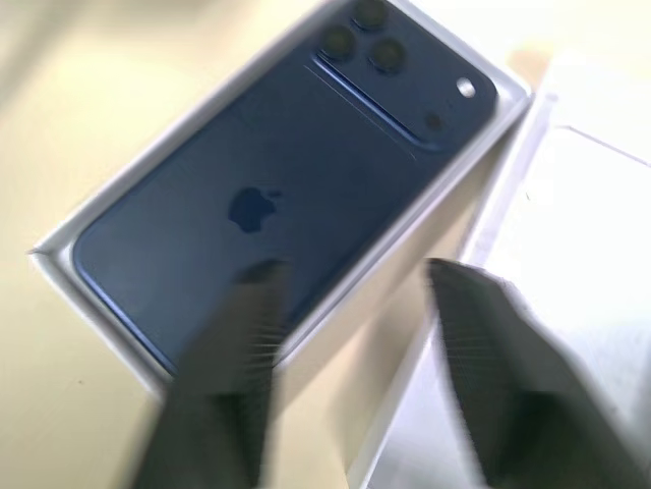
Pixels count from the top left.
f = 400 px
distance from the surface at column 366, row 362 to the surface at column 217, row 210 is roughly 7.5 centimetres
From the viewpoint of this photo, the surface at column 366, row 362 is 14.3 centimetres away.
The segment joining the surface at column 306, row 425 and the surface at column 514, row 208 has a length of 11.1 centimetres.
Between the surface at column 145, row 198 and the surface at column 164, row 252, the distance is 2.1 centimetres.
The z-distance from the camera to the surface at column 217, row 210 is 14.0 centimetres.
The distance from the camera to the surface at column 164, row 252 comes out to 13.6 centimetres.
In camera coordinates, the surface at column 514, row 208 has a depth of 15.3 centimetres.
